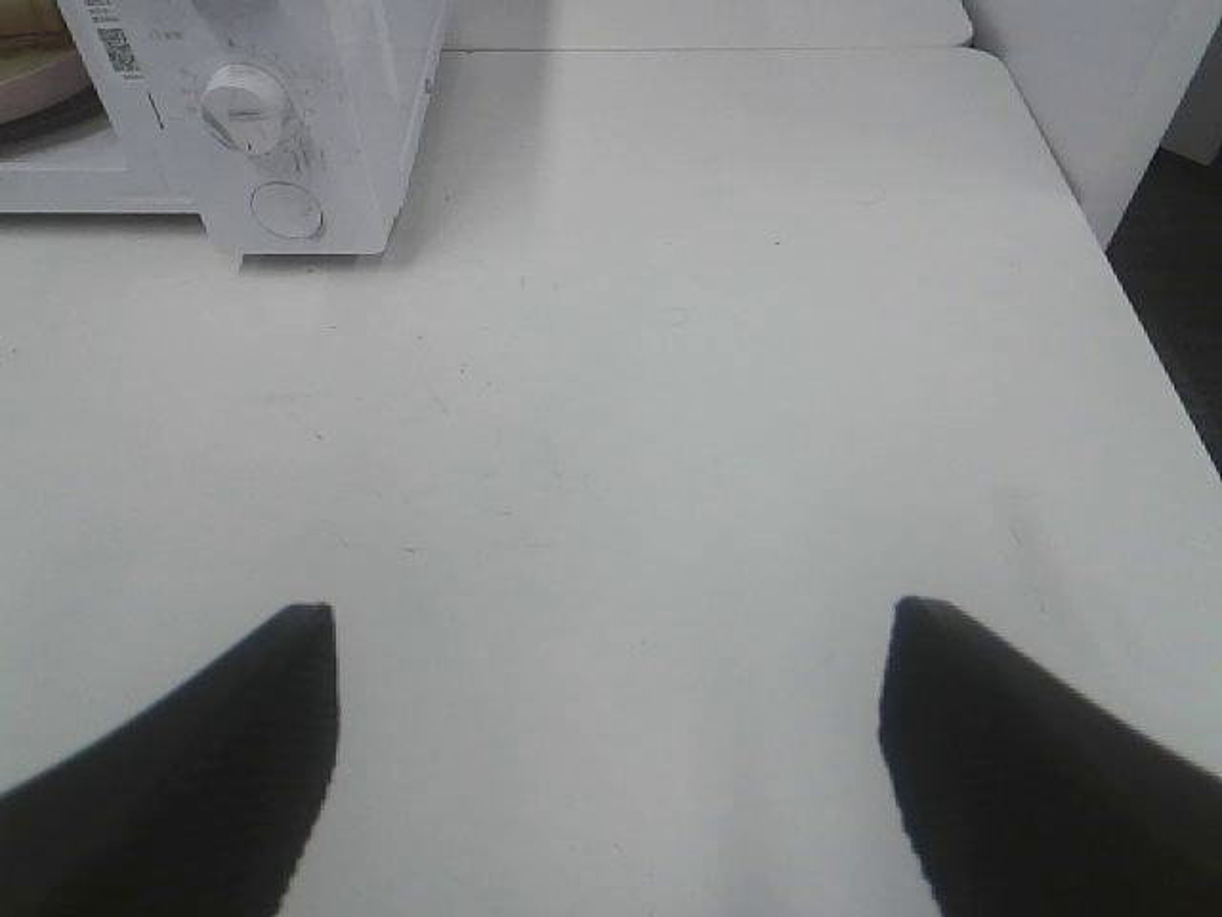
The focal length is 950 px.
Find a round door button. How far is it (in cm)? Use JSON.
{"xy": [287, 209], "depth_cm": 49.4}
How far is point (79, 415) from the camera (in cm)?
46.7
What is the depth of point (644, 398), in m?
0.471
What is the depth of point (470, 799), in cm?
34.5
